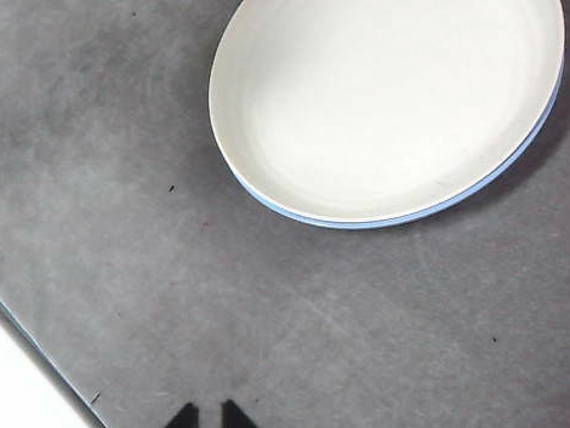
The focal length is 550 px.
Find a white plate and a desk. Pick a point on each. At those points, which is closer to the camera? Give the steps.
White plate: at (392, 102), depth ≈ 33.8 cm
Desk: at (114, 243), depth ≈ 40.0 cm
Depths: 33.8 < 40.0
Answer: white plate
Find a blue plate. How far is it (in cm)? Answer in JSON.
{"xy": [378, 224], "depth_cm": 30.3}
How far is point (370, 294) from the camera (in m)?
0.314
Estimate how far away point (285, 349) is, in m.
0.326
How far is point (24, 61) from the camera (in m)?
0.505
